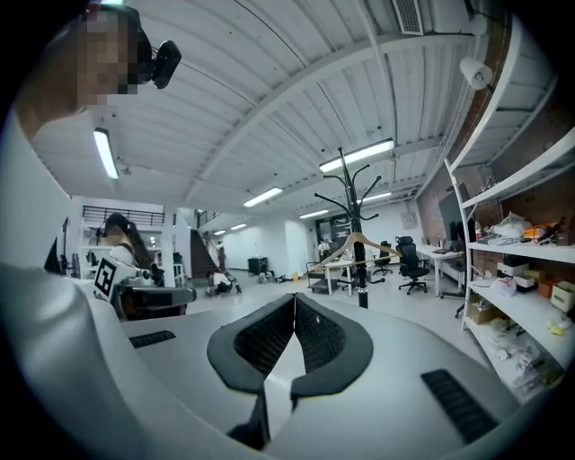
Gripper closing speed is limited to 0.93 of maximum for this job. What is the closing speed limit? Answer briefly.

0.93 of maximum

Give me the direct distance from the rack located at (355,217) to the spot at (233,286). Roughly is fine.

roughly 415 centimetres

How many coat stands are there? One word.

One

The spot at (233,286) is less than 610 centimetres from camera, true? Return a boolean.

true

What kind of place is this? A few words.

A large indoor workspace

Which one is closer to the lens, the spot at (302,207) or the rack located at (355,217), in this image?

the rack located at (355,217)

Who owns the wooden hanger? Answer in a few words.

Can't tell from the photo

